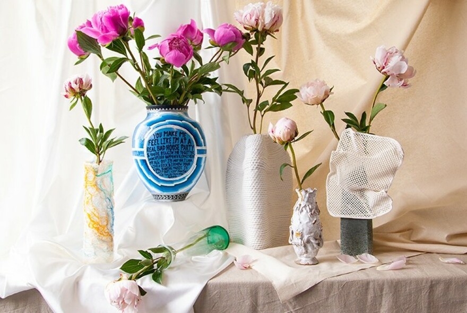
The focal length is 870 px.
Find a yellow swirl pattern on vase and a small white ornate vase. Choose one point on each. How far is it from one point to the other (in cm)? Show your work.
Yellow swirl pattern on vase: pixel (98, 212), depth: about 195.6 cm
Small white ornate vase: pixel (306, 227), depth: about 192.9 cm
Offset across the image: about 46.9 cm
Depth offset = 195.6 - 192.9 = 2.7 cm
Straight-line distance = sqrt(offset across the image^2 + depth offset^2) = sqrt(46.9^2 + 2.7^2) = 47.0 cm
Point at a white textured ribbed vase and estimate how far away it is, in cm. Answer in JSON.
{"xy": [258, 193], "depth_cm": 205.6}
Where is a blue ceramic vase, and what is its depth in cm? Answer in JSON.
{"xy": [169, 152], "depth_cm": 206.5}
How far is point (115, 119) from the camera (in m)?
2.236
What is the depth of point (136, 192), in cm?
219.8
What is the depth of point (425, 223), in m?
2.139
